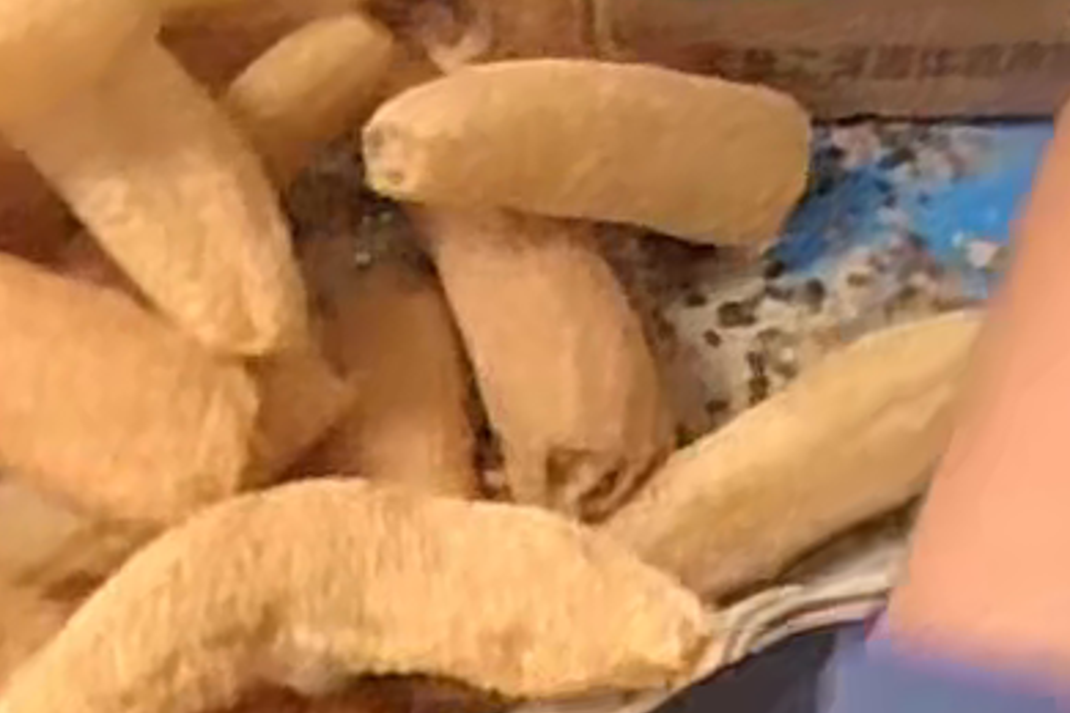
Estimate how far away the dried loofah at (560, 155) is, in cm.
83.2
